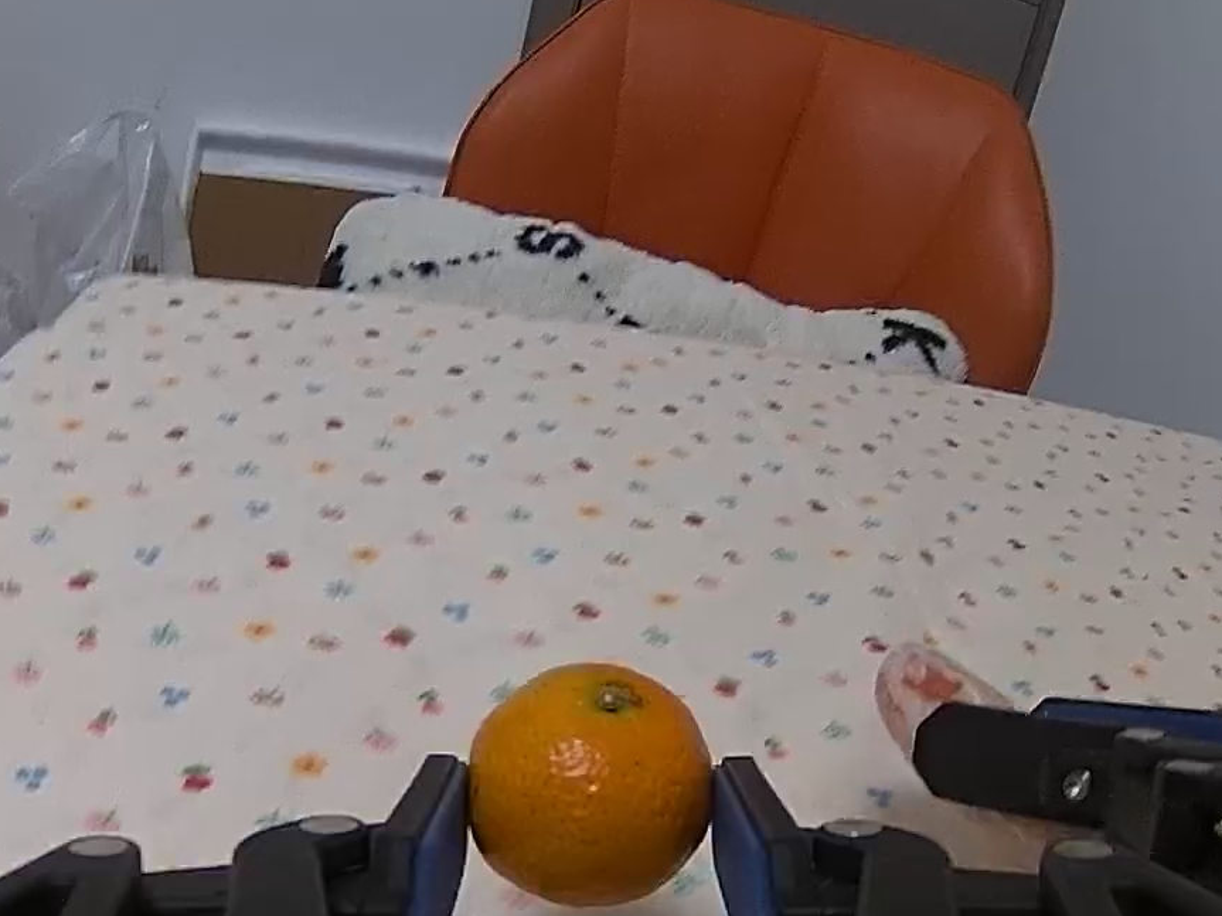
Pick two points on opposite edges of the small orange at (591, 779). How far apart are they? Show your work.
Actual size ≈ 3.6 cm
Edges: (591, 661), (591, 908)
Size in the image = 908 − 661 = 247 px
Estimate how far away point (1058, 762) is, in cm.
15.5
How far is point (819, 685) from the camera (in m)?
0.291
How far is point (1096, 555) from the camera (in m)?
0.403
